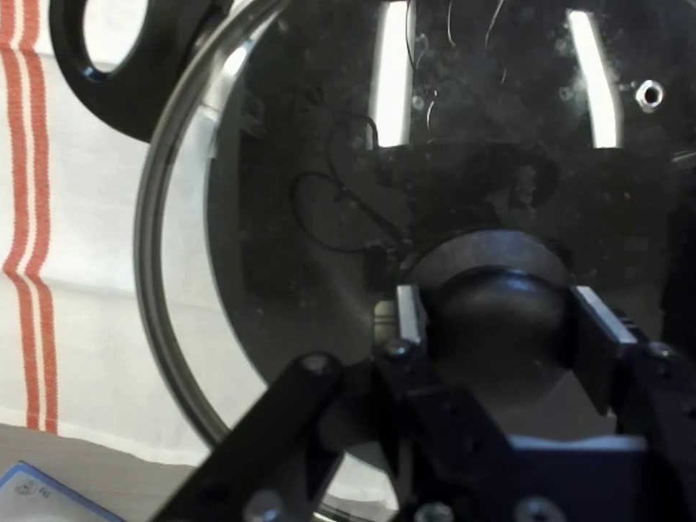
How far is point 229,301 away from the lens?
0.222 metres

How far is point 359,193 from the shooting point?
20.2cm

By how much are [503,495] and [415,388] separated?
0.034m

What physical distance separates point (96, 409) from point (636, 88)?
1.404 feet

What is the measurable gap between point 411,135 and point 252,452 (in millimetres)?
133

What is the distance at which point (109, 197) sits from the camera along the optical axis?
1.242ft

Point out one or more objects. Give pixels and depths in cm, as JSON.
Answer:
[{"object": "black knob", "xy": [497, 308], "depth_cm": 14.6}]

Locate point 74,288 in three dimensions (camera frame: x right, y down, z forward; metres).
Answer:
(-0.197, 0.020, 0.405)

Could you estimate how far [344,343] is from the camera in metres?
0.218

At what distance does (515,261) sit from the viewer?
156 mm

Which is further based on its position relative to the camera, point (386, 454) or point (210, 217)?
point (210, 217)

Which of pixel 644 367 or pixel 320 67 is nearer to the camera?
pixel 644 367

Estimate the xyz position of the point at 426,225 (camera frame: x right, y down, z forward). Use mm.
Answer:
(30, -13, 200)

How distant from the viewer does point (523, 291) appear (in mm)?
147

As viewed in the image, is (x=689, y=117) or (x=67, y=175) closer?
(x=689, y=117)

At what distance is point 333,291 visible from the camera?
0.213 m

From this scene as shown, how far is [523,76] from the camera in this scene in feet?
0.599

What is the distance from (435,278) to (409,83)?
0.075 metres
